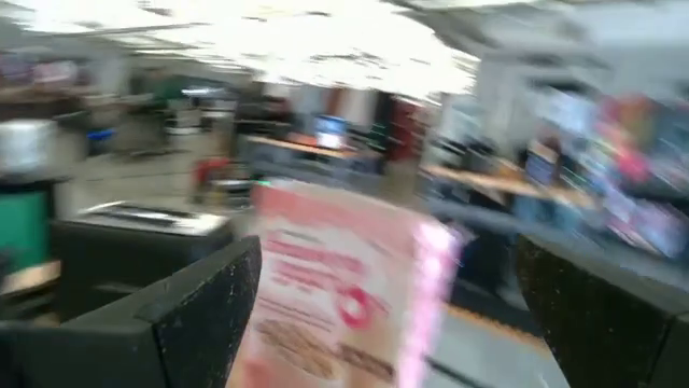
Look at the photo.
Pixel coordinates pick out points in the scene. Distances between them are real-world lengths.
| Euclidean point (568, 254)–point (453, 55) | 4.868 m. |
| camera range to point (410, 240) | 0.301 m. |
| measured distance point (410, 240) to point (179, 348) | 0.251 m. |
| point (115, 241) observed depth | 0.465 m. |
| range to point (453, 55) | 4.421 m. |
